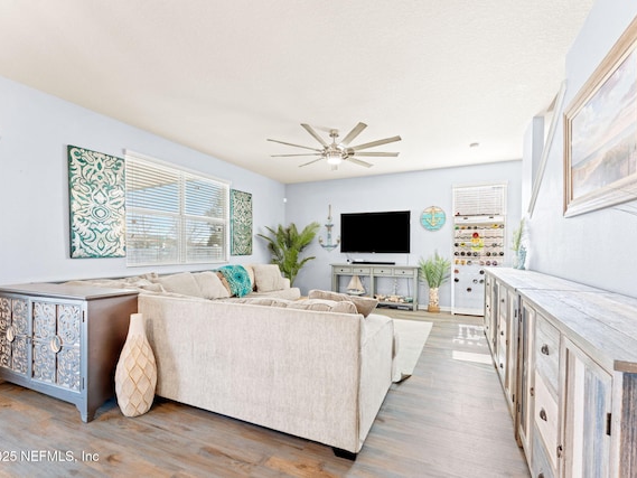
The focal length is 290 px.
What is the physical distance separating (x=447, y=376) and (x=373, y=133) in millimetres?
2820

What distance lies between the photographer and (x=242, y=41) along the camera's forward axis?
6.76 ft

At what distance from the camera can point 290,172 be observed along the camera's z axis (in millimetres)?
5629

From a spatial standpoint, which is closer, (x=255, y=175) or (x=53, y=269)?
(x=53, y=269)

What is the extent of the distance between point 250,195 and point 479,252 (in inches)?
172

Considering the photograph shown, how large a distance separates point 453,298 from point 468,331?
124cm

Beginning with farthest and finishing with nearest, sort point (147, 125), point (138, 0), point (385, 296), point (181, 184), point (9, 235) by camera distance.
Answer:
point (385, 296) → point (181, 184) → point (147, 125) → point (9, 235) → point (138, 0)

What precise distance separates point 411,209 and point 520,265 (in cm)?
266

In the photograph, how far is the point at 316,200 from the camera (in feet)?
20.9

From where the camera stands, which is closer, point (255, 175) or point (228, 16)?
point (228, 16)

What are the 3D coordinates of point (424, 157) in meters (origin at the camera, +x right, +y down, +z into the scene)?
(1.73, -1.31, 4.52)

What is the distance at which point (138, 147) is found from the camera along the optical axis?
3.71m

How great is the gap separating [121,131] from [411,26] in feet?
11.1

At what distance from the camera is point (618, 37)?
1.40m

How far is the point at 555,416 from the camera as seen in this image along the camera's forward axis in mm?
979

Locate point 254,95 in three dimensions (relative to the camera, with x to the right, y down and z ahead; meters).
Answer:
(-0.60, -1.37, 2.78)

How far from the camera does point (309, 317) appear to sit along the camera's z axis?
64.7 inches

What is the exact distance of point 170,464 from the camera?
1.57 metres

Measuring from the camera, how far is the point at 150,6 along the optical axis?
179cm

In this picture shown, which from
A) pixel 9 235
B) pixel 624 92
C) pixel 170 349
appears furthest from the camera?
pixel 9 235

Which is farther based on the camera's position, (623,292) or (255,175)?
(255,175)

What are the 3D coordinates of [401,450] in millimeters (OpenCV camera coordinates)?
(483, 1217, 1622)

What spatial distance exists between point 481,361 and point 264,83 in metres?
3.41
